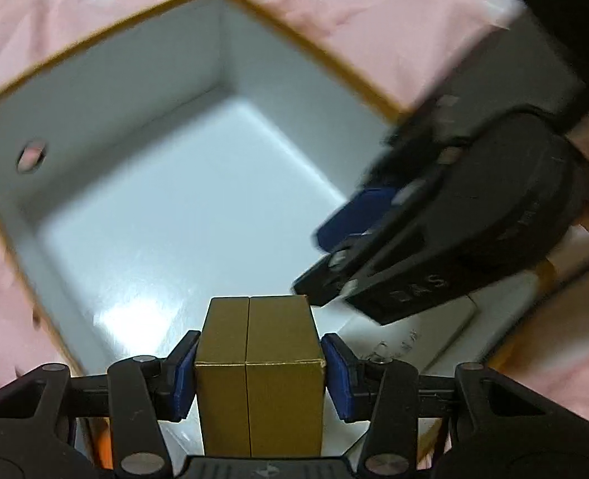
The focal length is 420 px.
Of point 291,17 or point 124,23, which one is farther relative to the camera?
point 291,17

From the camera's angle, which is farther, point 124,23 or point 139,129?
point 139,129

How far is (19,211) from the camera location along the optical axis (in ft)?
0.835

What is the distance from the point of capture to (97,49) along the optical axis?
9.12 inches

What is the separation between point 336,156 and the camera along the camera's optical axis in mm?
302

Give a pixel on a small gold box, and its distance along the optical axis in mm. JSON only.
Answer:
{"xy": [259, 372], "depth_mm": 116}

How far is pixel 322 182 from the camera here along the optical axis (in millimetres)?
324

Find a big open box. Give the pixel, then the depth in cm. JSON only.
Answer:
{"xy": [87, 42], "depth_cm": 22.3}

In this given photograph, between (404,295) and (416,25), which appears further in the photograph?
(416,25)

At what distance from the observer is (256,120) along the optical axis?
343 mm

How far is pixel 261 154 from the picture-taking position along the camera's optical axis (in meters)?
0.329

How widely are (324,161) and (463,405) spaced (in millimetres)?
255

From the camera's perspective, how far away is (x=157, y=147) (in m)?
0.319

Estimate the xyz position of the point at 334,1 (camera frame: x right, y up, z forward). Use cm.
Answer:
(4.6, 25.0, 38.7)

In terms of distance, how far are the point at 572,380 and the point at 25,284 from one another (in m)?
0.349

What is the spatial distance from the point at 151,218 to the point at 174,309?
2.86 inches

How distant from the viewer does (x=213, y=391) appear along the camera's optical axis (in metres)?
0.117

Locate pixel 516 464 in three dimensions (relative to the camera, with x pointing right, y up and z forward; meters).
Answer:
(0.038, -0.037, 0.055)

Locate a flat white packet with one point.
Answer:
(426, 334)

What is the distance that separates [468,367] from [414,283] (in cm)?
4.1
